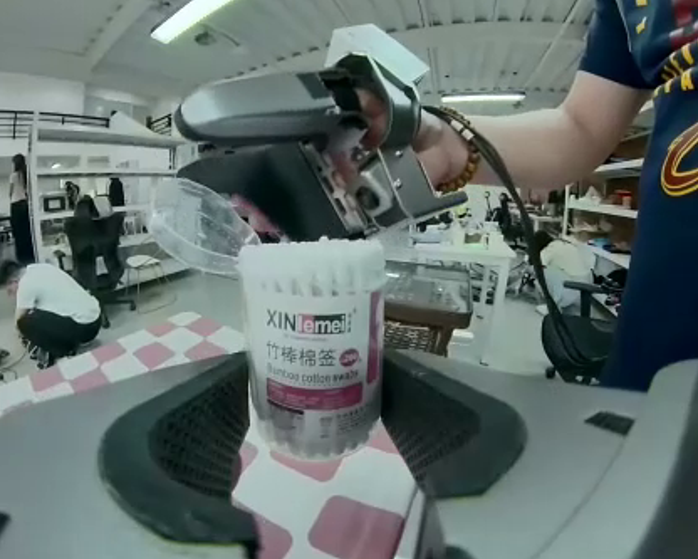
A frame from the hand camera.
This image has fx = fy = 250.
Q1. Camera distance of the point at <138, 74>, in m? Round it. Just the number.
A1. 1.9

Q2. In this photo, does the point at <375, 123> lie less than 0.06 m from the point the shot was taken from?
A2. no

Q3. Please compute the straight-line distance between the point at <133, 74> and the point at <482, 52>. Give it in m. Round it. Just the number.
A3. 4.6

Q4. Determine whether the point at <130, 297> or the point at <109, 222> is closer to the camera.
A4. point at <109, 222>

